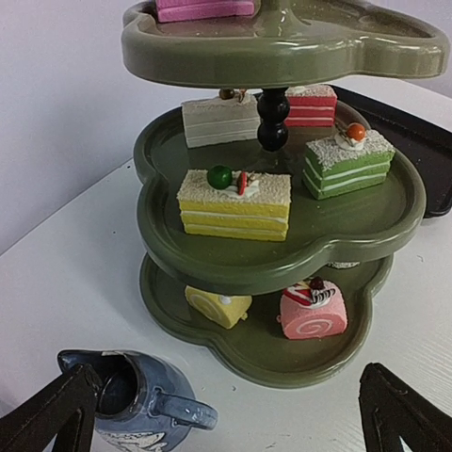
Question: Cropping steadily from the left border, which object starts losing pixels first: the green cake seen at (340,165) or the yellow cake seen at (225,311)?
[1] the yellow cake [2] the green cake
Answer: 1

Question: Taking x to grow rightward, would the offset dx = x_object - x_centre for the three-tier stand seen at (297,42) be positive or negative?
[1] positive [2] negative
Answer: 1

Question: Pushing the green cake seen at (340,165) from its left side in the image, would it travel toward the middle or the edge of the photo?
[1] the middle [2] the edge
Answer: 2

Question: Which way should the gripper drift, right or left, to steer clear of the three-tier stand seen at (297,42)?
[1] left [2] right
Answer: 1

